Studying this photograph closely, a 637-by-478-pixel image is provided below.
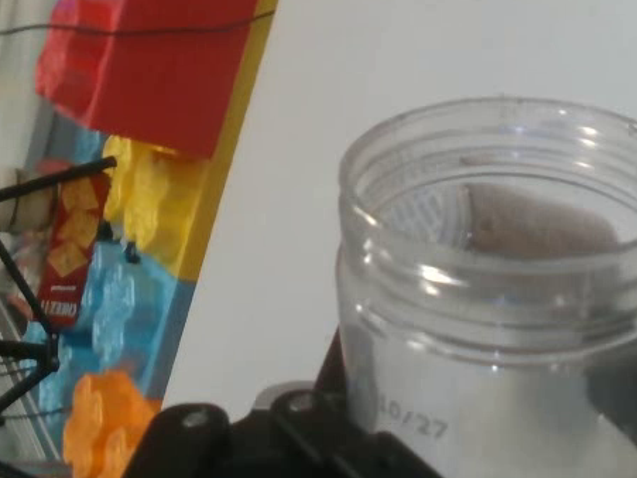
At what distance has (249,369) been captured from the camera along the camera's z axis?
0.633m

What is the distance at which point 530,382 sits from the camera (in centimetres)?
13.6

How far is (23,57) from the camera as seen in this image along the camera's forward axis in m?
1.426

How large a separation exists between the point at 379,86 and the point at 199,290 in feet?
0.842

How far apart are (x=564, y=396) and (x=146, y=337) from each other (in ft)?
2.897

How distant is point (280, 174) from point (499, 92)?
22.3cm

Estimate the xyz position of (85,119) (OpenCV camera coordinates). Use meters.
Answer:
(-0.243, -0.125, 0.893)

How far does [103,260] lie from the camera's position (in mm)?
1082

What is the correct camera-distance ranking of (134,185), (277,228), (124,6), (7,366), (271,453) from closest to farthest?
(271,453)
(277,228)
(124,6)
(134,185)
(7,366)

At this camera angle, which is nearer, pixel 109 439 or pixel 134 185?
pixel 109 439

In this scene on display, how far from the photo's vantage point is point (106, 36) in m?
0.876

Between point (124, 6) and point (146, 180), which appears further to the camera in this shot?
point (146, 180)

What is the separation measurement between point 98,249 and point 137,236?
0.404 ft

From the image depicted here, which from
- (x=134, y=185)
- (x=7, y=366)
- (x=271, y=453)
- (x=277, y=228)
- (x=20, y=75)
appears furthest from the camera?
(x=20, y=75)

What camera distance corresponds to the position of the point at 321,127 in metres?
0.612

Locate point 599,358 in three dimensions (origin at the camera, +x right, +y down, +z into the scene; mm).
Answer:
(44, 19, 136)

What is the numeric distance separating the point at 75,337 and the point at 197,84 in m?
0.394

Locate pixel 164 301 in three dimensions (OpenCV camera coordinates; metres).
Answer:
(-0.177, 0.072, 0.988)

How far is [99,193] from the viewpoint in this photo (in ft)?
3.638

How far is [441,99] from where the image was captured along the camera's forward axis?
1.657ft

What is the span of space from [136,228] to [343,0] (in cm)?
48.6

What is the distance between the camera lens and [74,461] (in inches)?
40.10
